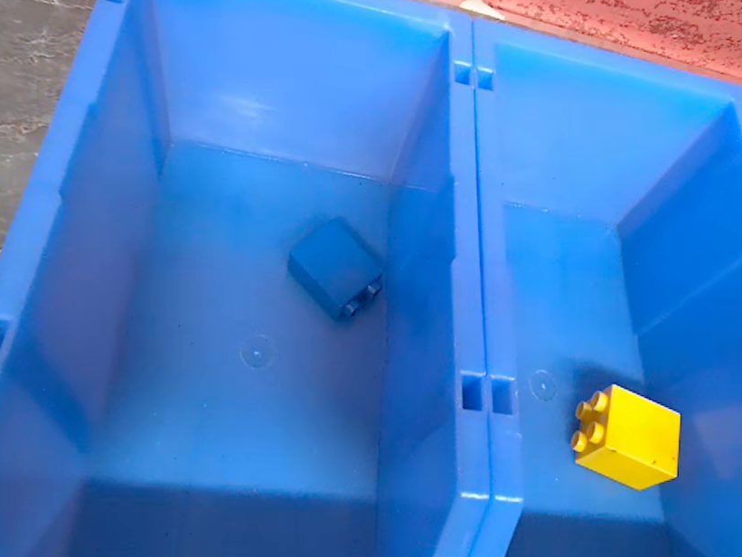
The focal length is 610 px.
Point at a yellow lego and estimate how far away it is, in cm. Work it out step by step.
Pixel: (625, 440)
Opposite edges: (610, 477), (646, 398)
Span in the image = √((646 − 610)² + (477 − 398)²) = 87 px
True span ≈ 4.1 cm
Distance from the camera = focal length × true span / span in the image = 610 × 4.1 / 87 = 28.7 cm
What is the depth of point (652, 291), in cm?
35.3
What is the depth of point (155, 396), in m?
0.276
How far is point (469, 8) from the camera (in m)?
0.485
